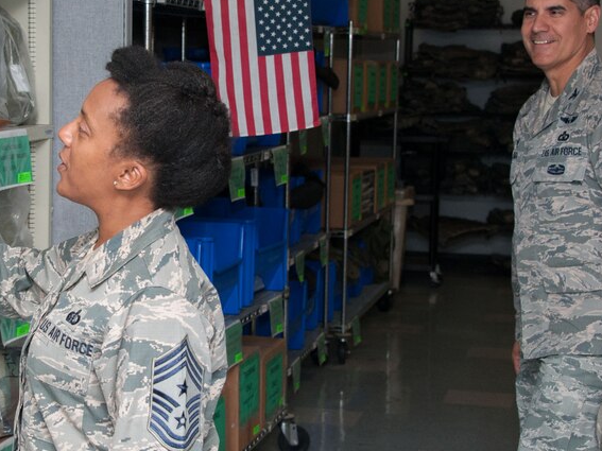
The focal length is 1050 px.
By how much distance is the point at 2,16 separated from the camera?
2815 mm

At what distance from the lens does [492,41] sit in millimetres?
9468

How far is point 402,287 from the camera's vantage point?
867cm

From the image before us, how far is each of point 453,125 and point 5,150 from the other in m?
6.96

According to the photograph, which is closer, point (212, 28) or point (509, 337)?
point (212, 28)

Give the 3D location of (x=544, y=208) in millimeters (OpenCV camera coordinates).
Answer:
(694, -49, 3044)

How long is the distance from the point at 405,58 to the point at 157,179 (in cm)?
812

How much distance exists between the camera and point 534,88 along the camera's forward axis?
9.11 metres

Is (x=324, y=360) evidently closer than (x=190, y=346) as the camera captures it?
No

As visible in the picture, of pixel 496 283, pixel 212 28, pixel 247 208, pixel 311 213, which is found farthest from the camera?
pixel 496 283

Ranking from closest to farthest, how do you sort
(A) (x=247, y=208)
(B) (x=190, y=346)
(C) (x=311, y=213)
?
(B) (x=190, y=346), (A) (x=247, y=208), (C) (x=311, y=213)

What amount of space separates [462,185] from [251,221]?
5.47 m

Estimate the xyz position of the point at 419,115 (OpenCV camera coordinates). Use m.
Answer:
(1.04, -0.96, 9.23)

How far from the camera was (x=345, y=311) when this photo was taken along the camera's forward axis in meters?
6.48

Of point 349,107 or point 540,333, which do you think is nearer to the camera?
point 540,333

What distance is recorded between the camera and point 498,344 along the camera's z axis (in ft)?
22.3

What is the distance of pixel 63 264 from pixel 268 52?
2.11 meters

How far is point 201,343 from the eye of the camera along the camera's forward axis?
1626 millimetres

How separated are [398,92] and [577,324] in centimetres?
575

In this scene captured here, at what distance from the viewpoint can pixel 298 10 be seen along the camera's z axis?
3895 mm

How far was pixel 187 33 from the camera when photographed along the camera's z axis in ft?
15.9

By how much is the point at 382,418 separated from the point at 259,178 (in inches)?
52.7

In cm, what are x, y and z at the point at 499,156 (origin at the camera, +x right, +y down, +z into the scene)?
(177, -62, 950)
